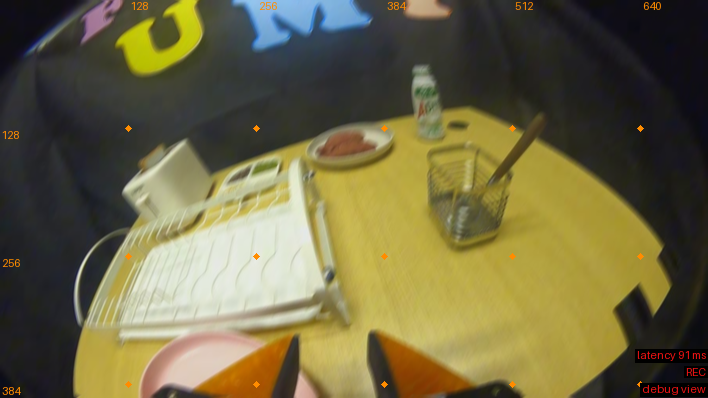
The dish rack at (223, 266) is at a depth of 34.1 cm.
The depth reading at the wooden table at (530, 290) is 20.7 cm.
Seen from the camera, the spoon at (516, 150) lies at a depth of 20.8 cm.
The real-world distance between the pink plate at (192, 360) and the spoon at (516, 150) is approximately 43.4 cm.
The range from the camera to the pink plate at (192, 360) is 19.4 cm.
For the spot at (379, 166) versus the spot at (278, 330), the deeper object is the spot at (379, 166).
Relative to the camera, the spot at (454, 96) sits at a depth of 77.8 cm.
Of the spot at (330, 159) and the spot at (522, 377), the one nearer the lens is the spot at (522, 377).
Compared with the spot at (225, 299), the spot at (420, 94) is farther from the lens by 21.3 cm.
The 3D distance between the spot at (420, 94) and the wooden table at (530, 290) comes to 46.2 cm.
